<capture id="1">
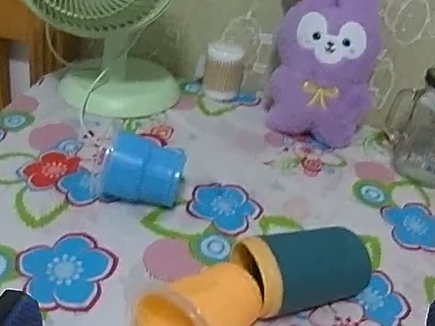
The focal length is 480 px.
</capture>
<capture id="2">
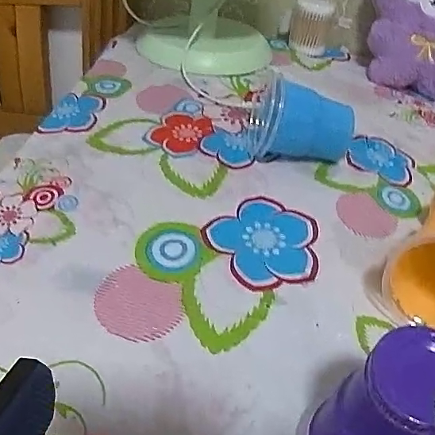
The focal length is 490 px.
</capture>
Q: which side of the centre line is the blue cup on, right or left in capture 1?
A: Left.
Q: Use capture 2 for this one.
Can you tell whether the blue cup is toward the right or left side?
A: Right.
